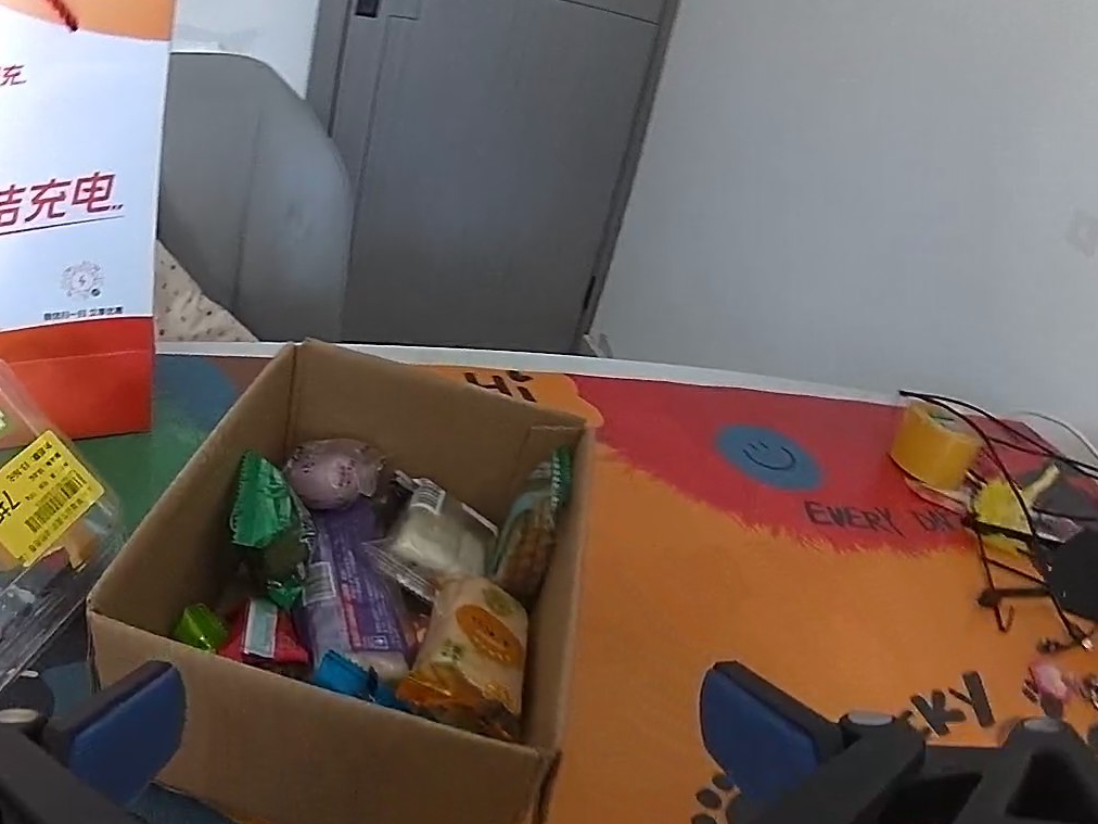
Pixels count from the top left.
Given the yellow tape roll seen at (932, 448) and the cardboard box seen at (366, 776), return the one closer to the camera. cardboard box
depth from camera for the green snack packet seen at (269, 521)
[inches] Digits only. 13
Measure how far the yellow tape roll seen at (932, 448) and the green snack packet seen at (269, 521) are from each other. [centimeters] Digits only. 57
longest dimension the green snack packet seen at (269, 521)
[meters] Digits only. 0.05
